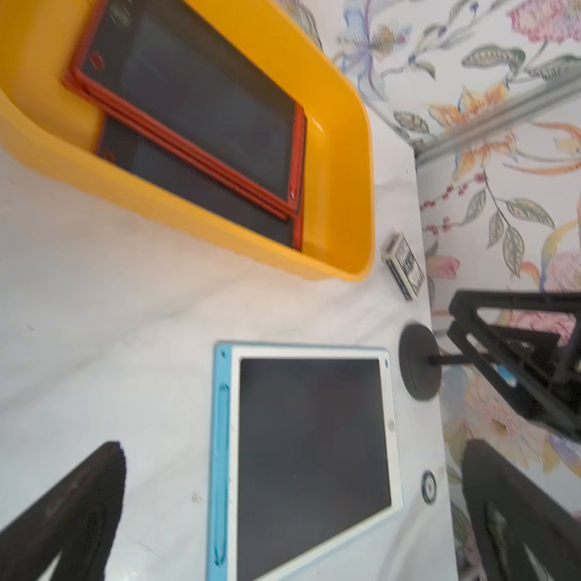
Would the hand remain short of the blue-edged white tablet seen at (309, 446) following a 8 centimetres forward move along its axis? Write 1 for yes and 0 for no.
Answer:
1
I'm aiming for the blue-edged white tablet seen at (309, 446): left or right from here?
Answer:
right
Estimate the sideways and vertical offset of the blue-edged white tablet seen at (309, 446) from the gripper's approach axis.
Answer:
1.3 centimetres right, 22.6 centimetres down
